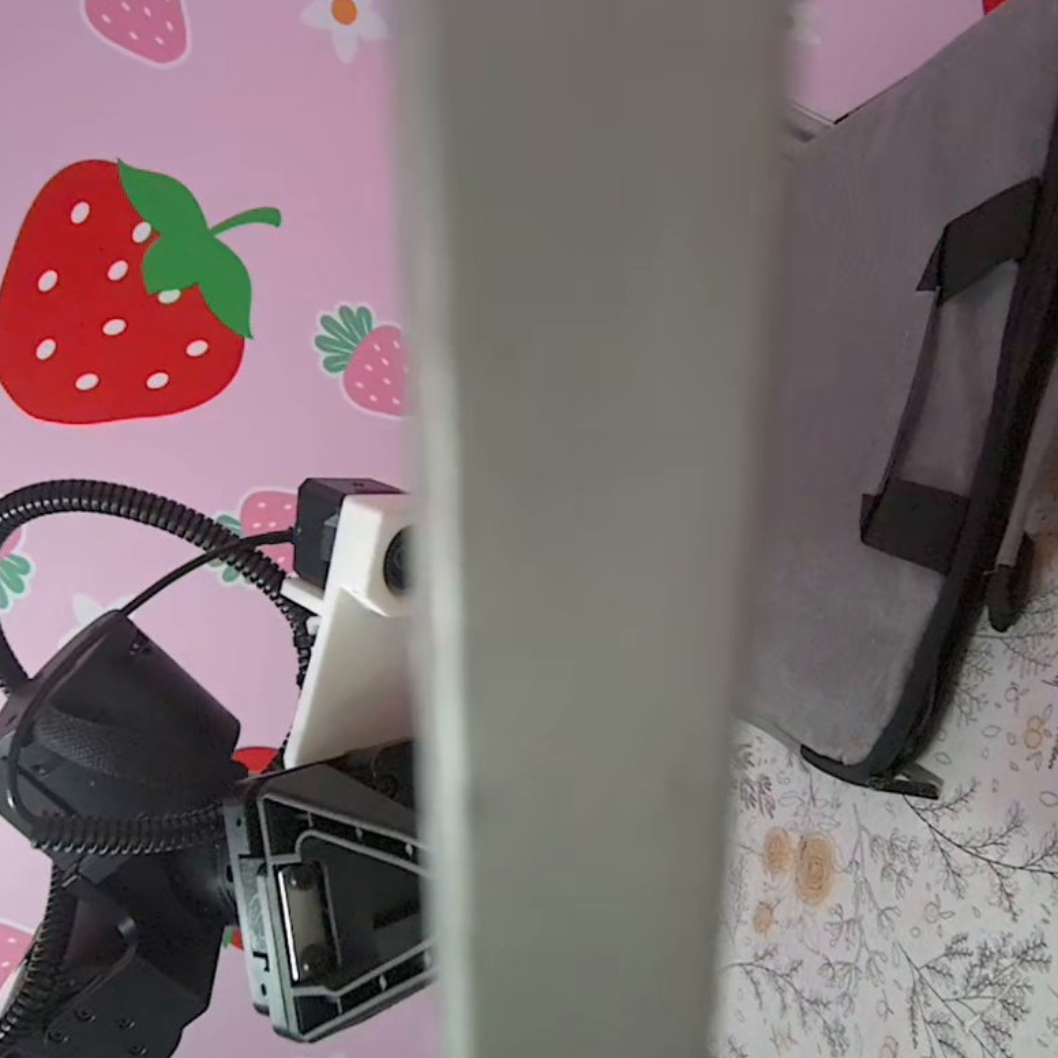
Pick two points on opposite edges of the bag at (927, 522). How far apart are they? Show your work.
Physical size ≈ 39.6 cm
Edge pixels: (906, 791), (968, 30)
Size in pixels = √((968 - 906)² + (791 - 30)²) = 764 px
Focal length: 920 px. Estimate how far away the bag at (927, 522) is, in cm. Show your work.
Depth = focal length · physical size / size in pixels = 920 · 39.6 / 764 = 47.7 cm
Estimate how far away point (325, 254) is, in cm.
70.4
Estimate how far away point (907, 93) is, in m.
0.56
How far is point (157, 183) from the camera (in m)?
0.66
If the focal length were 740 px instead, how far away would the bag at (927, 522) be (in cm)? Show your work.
Depth = focal length · physical size / size in pixels = 740 · 39.6 / 764 = 38.4 cm
